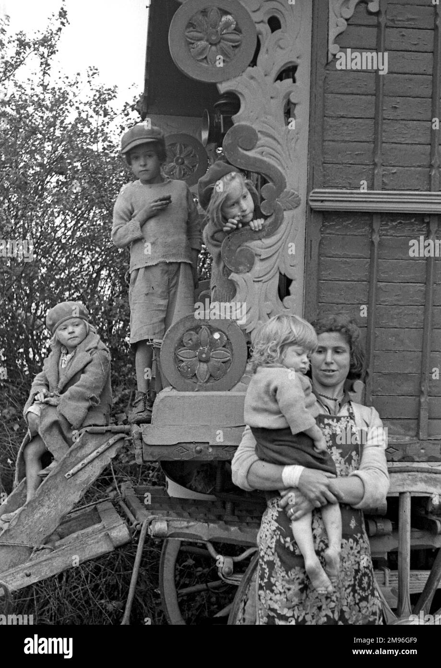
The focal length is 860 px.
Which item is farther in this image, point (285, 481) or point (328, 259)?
point (328, 259)

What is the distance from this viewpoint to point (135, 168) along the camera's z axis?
6691mm

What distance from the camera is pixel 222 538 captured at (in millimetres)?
5309

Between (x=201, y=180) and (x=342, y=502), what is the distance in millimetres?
2265

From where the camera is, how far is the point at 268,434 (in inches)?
167

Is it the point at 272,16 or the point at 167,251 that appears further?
the point at 167,251

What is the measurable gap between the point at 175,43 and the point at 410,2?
1.46m

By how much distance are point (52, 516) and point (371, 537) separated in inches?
77.3

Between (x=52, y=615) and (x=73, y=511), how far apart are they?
206 centimetres

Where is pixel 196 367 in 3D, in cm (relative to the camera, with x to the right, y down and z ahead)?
(-14, 19, 493)

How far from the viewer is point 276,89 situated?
5152 millimetres

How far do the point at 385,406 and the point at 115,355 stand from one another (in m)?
5.80

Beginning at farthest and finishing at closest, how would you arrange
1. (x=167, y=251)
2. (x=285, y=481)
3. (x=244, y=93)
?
(x=167, y=251)
(x=244, y=93)
(x=285, y=481)

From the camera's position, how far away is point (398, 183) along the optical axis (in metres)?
5.18

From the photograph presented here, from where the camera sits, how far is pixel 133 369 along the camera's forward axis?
10523mm

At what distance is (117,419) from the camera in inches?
387

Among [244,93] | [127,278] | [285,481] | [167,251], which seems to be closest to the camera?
[285,481]

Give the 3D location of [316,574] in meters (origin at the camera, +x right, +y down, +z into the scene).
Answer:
(0.45, 1.13, 4.02)

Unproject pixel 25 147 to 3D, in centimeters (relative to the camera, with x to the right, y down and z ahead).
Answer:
(-243, -232, 1065)

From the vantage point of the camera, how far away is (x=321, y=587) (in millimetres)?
4039

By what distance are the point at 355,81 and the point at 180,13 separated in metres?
1.12

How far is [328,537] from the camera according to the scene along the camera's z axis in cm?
416
